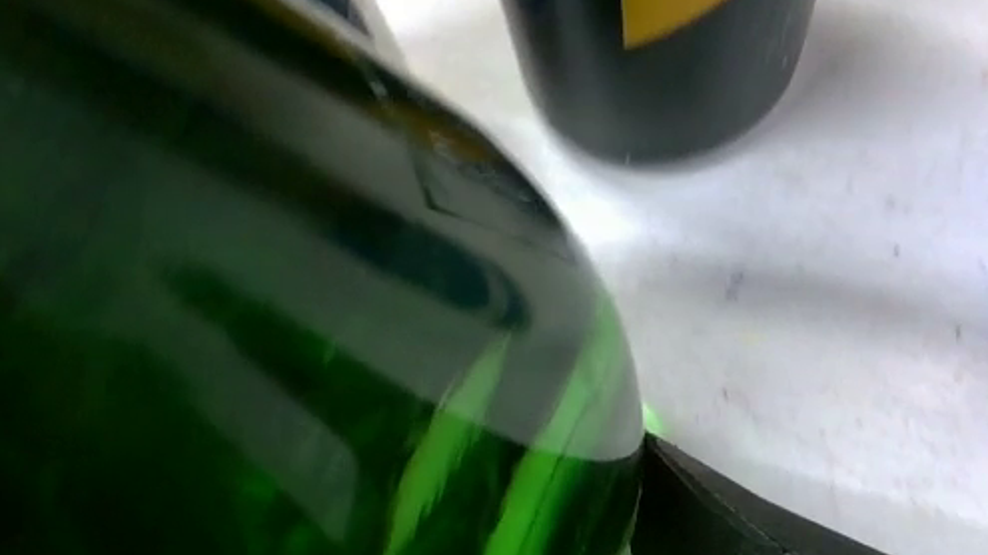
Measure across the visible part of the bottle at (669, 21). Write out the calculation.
Real size ≈ 5.2 cm
Opposite edges: (509, 21), (809, 21)
Apparent size = 809 - 509 = 300 px
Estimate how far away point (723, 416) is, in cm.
15.1
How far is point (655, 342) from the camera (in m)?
0.158
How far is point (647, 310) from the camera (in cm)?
16.0
